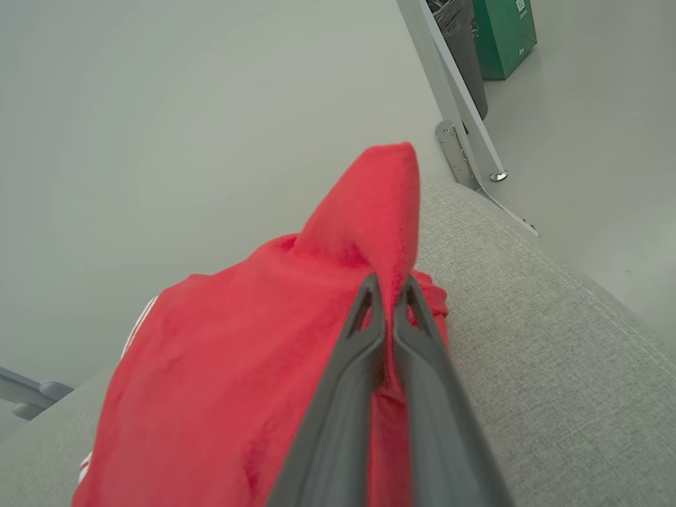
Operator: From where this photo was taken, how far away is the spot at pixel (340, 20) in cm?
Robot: 48 cm
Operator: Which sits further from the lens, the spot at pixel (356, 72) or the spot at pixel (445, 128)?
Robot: the spot at pixel (445, 128)
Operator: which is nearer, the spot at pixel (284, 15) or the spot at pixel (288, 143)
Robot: the spot at pixel (284, 15)
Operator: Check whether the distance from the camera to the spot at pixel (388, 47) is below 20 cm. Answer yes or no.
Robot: no
